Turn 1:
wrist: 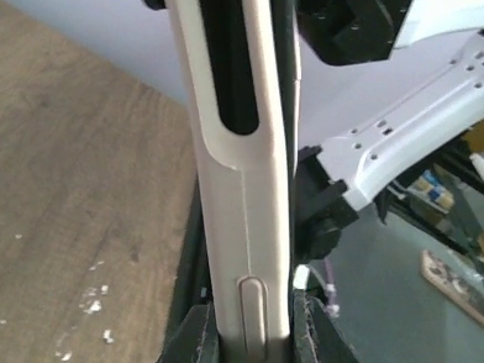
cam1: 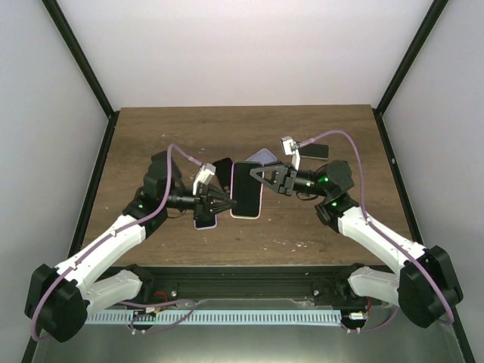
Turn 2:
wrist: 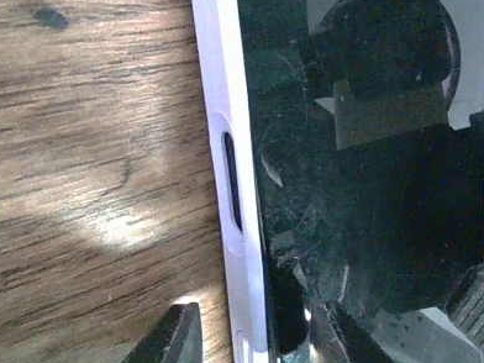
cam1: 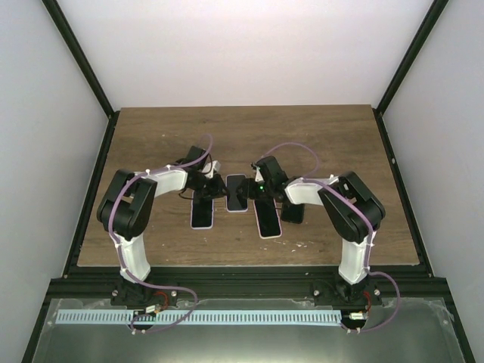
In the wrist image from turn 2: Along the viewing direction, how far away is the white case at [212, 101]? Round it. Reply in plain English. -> Roughly 9cm from the viewpoint.
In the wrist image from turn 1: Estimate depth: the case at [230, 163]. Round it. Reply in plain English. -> Maybe 6cm.
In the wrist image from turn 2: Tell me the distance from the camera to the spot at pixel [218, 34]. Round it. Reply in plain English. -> 8cm.
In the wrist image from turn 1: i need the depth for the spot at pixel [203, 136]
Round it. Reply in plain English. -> 6cm or so.
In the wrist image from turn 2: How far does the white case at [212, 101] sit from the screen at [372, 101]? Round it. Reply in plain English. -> Roughly 3cm.
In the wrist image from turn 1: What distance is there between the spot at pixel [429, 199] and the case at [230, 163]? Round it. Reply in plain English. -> Close to 104cm.
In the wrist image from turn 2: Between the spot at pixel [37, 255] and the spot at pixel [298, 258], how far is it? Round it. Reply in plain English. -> I'd say 5cm.
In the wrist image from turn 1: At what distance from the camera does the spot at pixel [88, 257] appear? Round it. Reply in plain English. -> Looks like 43cm.
